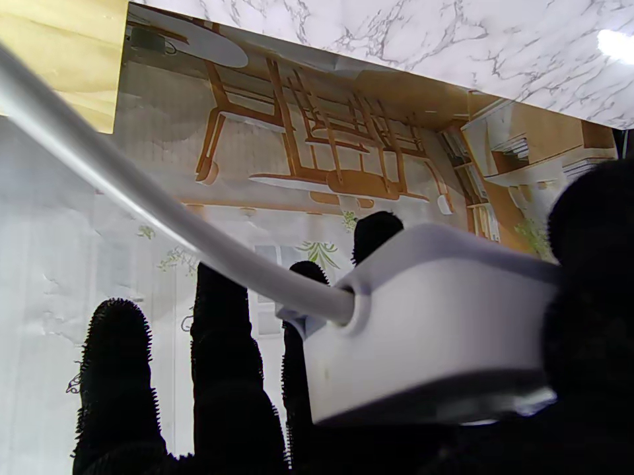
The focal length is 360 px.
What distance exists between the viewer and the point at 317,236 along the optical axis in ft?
2.13

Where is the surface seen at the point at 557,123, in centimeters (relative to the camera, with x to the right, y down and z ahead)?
(73.0, -34.6, 108.0)

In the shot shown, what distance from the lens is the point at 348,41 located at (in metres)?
0.45

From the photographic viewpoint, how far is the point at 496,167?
1.06 metres

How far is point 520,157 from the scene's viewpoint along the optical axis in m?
1.13

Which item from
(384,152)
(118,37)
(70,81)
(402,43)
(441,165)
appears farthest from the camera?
(441,165)

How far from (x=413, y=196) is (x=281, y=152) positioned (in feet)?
1.05

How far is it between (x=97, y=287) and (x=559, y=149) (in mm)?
1271

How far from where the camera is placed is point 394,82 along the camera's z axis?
0.92 metres

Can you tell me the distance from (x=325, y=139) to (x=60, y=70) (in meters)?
0.58

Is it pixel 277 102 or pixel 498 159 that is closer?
pixel 277 102

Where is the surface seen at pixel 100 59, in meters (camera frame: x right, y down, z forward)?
(-0.117, -0.097, 0.196)

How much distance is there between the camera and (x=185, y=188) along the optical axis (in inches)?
22.59

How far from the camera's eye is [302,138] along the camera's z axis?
71.9 centimetres

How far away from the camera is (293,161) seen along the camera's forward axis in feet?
2.25

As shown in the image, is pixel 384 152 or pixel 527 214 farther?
pixel 527 214

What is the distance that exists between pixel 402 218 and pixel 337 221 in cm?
16.8

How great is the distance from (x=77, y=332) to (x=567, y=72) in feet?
2.50

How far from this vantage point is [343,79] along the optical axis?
2.906ft

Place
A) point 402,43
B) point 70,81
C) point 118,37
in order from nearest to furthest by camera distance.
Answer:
point 118,37 < point 70,81 < point 402,43

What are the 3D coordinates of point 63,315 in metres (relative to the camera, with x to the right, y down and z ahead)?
(-0.320, 0.099, 0.457)

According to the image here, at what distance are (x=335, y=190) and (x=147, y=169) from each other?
13.03 inches

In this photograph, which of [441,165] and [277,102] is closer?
[277,102]
